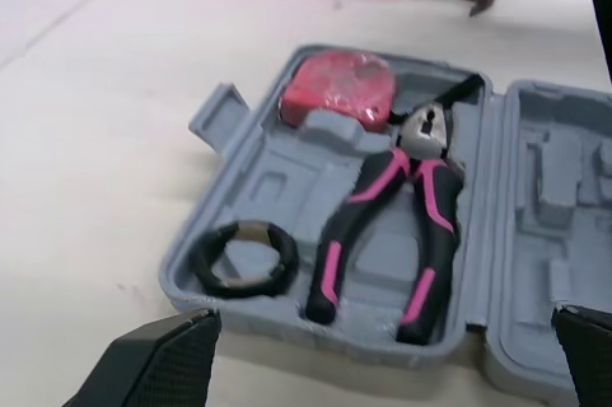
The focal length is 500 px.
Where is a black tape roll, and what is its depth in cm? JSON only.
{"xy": [267, 284], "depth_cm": 19.7}
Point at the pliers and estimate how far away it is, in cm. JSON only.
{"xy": [417, 160], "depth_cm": 24.9}
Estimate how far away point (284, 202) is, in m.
0.236
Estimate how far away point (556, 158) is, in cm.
24.7
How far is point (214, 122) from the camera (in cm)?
23.7
